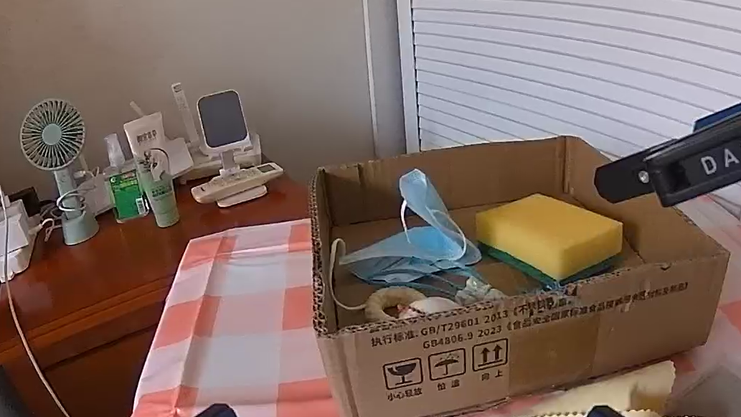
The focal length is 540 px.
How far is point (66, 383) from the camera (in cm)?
54.1
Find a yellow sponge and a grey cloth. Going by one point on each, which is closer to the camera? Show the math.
Yellow sponge: at (550, 232), depth ~ 37.3 cm
Grey cloth: at (740, 405), depth ~ 27.1 cm
Depths: 27.1 < 37.3
Answer: grey cloth
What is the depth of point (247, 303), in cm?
41.7
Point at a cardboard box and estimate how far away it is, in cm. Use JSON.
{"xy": [518, 347], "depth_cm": 28.6}
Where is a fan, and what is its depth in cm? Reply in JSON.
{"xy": [59, 161], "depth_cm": 61.8}
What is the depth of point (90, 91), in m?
0.748
